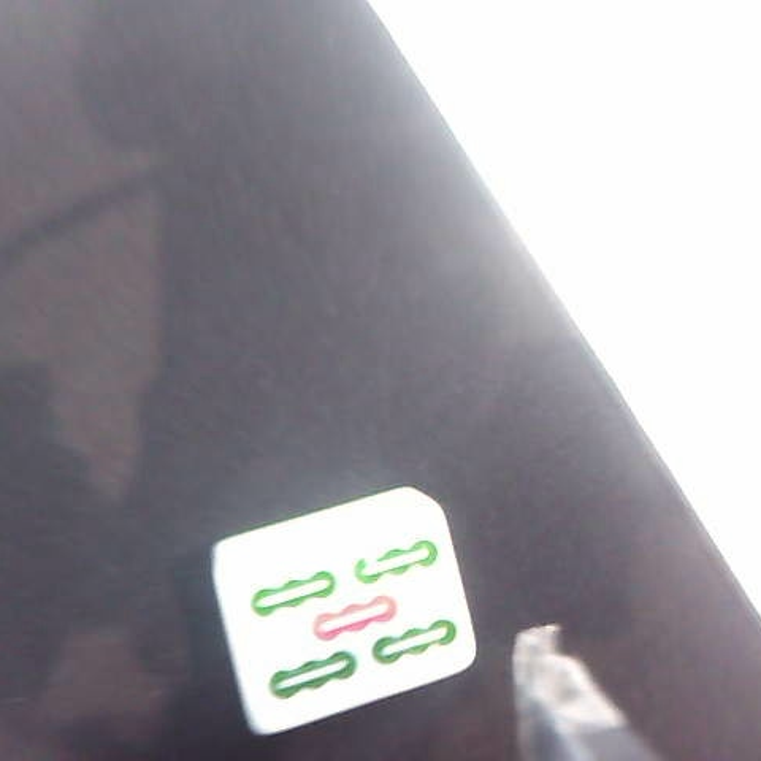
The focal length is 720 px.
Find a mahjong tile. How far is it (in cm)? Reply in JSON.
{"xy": [341, 598], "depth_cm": 13.5}
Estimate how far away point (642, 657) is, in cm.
16.8
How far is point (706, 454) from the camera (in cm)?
17.3
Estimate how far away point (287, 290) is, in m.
0.155
